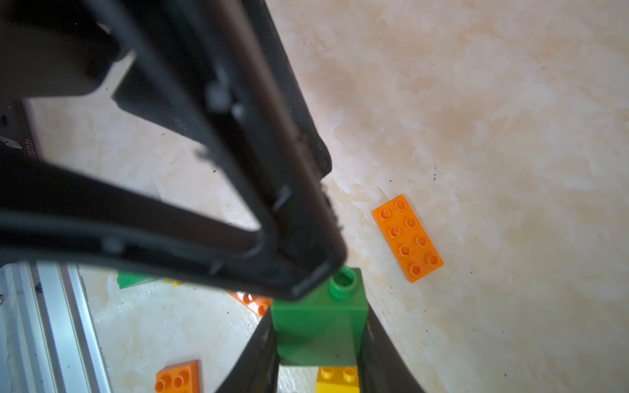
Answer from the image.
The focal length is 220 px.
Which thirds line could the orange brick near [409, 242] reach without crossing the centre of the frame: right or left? right
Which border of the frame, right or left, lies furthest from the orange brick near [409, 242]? left
